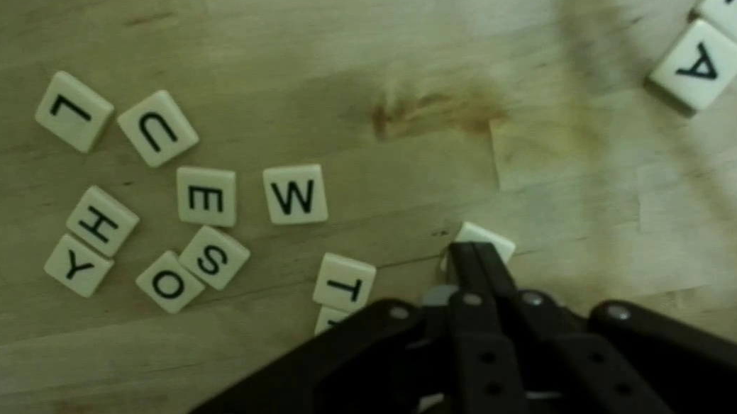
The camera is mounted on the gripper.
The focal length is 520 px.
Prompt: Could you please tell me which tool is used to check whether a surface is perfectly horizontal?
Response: A spirit level

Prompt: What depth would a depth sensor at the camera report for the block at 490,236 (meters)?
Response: 0.171 m.

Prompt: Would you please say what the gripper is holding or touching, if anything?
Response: It seems to be at a pale tile

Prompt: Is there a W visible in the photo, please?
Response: Yes, there is.

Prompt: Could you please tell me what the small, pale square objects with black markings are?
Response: Letter tiles

